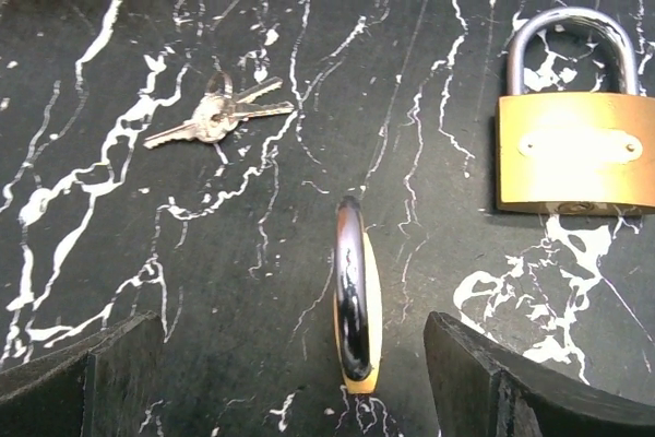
**Question:** Which way is the padlock at pixel column 579, row 139, left or right of the gripper jaws? Answer in JSON.
**Answer:** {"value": "right"}

**Question:** Tell me the distance from the camera to the padlock at pixel column 579, row 139. Measure in centimetres. Answer in JSON.
**Answer:** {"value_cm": 19.9}

